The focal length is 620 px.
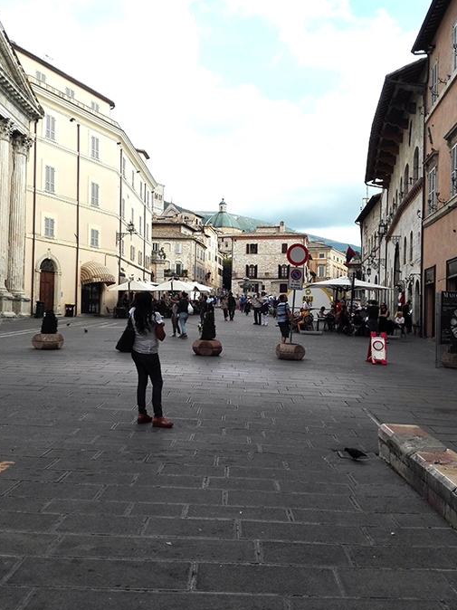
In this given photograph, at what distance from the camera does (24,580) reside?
315cm

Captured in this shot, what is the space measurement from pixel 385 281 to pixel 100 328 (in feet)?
62.9

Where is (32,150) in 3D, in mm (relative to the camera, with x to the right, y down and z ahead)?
(-12284, -9645, 39098)

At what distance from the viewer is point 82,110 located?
144 feet

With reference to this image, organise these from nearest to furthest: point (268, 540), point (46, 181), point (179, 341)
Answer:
point (268, 540), point (179, 341), point (46, 181)

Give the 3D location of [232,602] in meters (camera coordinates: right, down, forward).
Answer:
(0.02, 1.44, 2.97)

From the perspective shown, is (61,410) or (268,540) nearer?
(268,540)

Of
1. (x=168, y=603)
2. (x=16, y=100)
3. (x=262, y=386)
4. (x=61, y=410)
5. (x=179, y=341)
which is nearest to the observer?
(x=168, y=603)

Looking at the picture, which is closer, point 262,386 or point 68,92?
point 262,386

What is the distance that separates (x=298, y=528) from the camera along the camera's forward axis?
4014 mm

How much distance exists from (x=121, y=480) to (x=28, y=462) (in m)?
1.00

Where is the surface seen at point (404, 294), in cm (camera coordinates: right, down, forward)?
(861, -50, 3011)

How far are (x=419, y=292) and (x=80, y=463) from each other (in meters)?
22.6

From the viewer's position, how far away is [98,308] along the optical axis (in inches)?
1820

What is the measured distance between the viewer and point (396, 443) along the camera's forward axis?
17.9 feet

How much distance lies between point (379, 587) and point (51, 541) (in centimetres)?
190

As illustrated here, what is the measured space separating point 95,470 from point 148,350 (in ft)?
7.56

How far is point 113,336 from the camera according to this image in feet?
73.1

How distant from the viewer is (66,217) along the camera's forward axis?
139ft

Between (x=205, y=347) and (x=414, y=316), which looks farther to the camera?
(x=414, y=316)

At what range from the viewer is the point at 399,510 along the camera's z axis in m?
4.43

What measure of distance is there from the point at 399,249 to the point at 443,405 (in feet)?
80.2

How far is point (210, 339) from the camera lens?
621 inches
